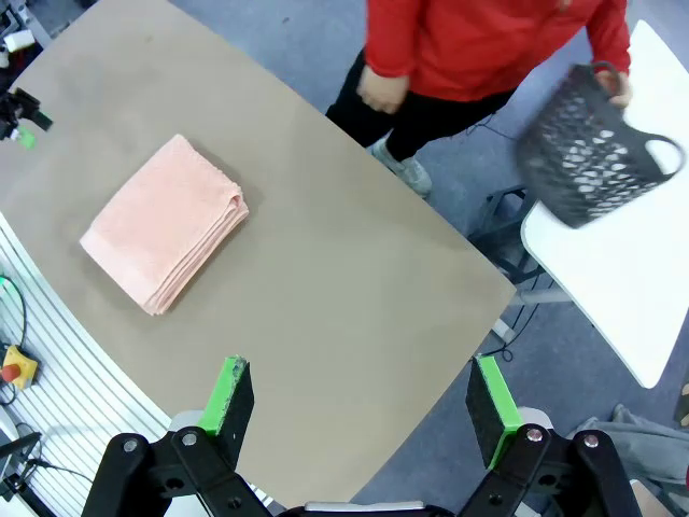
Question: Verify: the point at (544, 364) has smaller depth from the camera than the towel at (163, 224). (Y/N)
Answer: N

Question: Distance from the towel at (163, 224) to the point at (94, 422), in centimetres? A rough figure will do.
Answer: Roughly 51 centimetres in a straight line.

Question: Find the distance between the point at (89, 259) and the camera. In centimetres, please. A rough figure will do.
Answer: I'd say 62 centimetres.

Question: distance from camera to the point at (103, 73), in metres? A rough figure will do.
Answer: Approximately 0.66 metres.

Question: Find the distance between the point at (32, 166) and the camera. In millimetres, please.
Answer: The camera is 617 millimetres from the point at (32, 166).

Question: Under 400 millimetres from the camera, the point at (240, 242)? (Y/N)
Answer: N

